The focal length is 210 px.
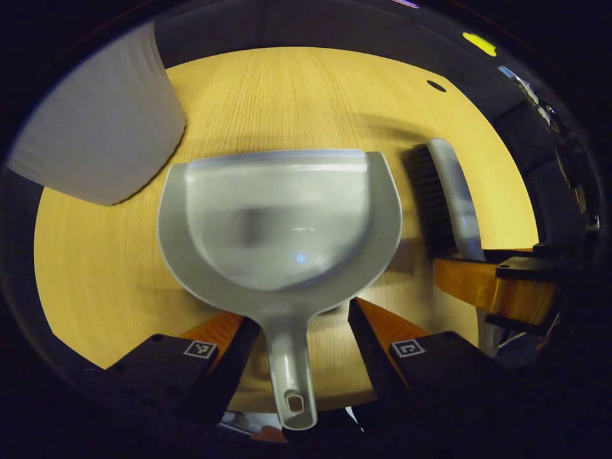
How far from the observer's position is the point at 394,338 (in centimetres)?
8.1

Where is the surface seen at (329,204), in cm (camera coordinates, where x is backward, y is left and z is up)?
(-15.3, -1.8, 2.1)

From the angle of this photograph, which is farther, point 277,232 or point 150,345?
point 277,232

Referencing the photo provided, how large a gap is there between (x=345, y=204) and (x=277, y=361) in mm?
131

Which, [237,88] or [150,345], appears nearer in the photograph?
[150,345]

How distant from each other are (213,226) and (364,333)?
132 mm

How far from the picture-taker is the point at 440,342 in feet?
0.214

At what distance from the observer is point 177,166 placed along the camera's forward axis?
13.1 centimetres

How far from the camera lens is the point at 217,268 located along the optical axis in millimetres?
138

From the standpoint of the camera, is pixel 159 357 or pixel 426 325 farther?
pixel 426 325

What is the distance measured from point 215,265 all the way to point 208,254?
0.035ft

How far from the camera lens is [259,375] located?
0.134 m

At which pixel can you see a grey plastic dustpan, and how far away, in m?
[275, 217], 0.150 m

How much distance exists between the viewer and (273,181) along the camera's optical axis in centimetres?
14.9

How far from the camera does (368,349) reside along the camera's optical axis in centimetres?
8.8

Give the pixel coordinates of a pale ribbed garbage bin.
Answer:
[104, 127]

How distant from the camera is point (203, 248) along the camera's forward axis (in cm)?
14.0

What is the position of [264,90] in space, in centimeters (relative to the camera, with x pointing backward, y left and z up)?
(-18.2, 4.6, 18.5)

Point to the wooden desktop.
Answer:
(104, 267)

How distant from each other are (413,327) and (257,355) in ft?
0.410
